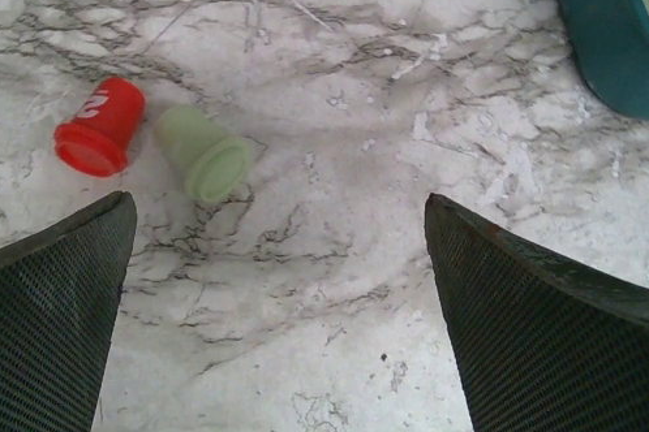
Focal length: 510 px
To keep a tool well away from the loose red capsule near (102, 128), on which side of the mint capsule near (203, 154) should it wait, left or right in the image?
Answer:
Right.
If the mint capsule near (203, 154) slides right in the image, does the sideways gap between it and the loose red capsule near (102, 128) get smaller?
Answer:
No.
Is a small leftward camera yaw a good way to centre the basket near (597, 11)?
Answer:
No.
